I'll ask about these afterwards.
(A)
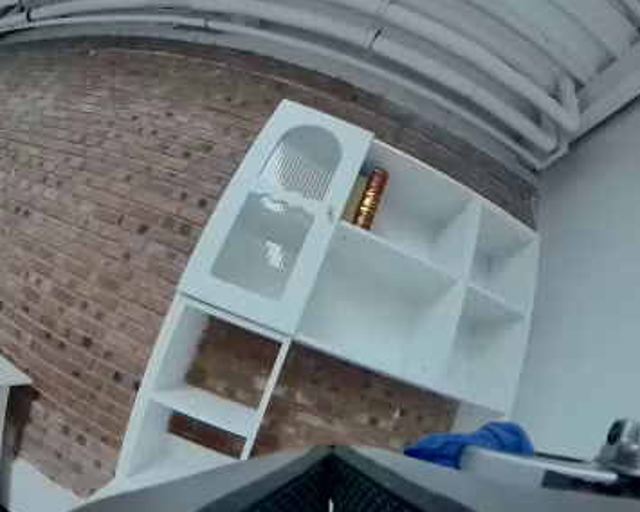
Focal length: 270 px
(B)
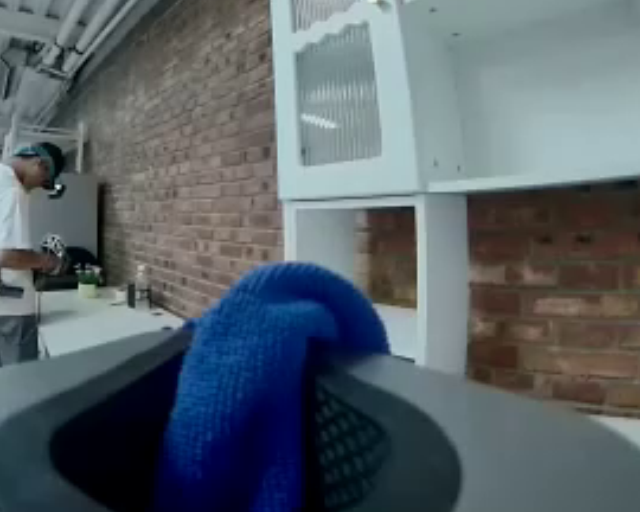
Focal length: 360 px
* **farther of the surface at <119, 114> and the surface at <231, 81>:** the surface at <119, 114>
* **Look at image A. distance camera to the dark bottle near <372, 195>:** 33.6 inches
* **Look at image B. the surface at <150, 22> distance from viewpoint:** 66.6 inches
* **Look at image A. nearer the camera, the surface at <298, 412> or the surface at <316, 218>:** the surface at <316, 218>
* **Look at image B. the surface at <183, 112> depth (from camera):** 58.8 inches
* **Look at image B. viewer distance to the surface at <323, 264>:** 31.8 inches
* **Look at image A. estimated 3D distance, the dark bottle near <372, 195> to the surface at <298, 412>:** 29.8 inches
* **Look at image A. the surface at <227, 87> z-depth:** 48.5 inches
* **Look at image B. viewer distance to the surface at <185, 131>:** 59.0 inches
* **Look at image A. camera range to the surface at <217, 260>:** 25.1 inches
